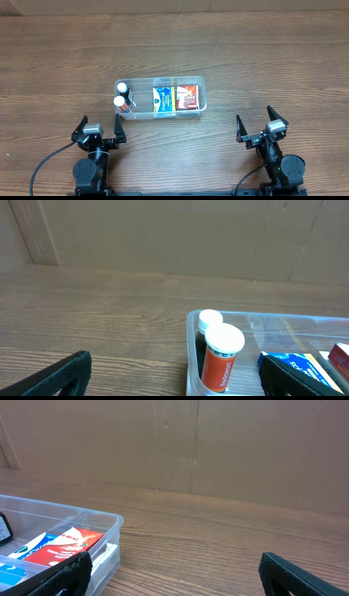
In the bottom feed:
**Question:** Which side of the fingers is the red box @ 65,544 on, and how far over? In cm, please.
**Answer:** 16.4 centimeters left

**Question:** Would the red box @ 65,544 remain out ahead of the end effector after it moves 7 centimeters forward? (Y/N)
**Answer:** Y

